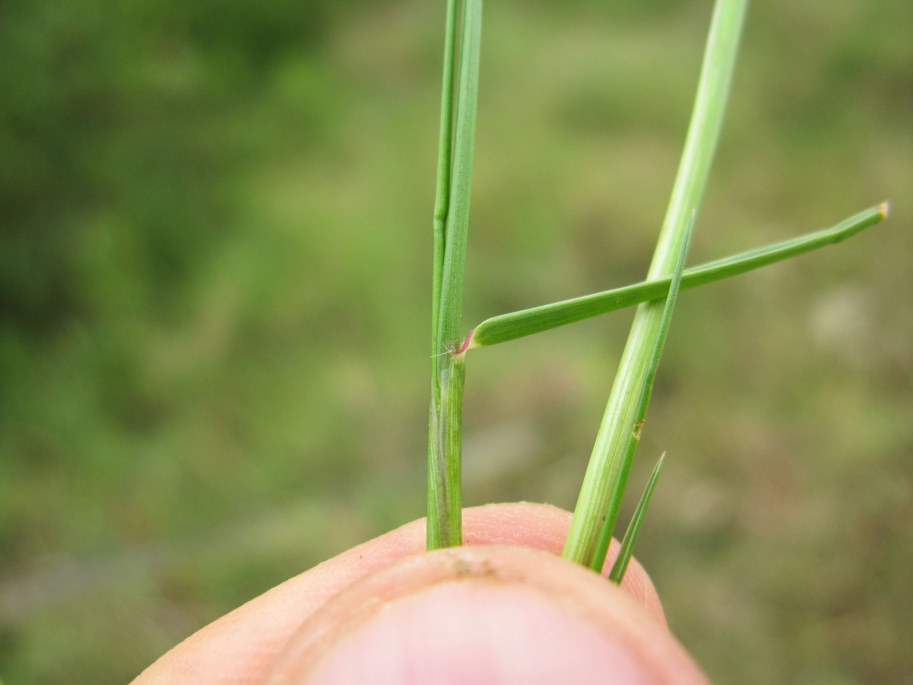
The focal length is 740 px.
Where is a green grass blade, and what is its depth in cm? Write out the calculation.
Position in the image: (659, 287)
Endpoints: (469, 345), (886, 214)
Apparent size = sqrt((886 - 469)**2 + (345 - 214)**2) = 437 px
True size ~ 1.9 cm
Depth = focal length * true size / apparent size = 740 * 1.9 / 437 = 3.2 cm
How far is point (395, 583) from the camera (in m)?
0.033
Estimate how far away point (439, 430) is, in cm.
3.2
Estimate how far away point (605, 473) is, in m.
0.032
